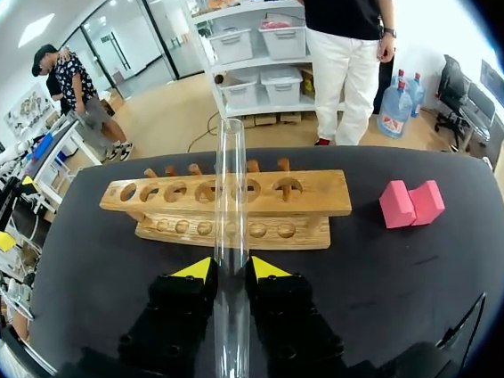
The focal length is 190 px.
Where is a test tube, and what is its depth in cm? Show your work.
Location: (229, 179)
Edges: (215, 261), (247, 261)
Apparent size = 247 − 215 = 32 px
Actual size ≈ 1.8 cm
Depth = focal length × actual size / apparent size = 190 × 1.8 / 32 = 10.7 cm
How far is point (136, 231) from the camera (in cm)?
22.8
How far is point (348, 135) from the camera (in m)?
0.958
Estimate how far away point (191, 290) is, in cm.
6.9
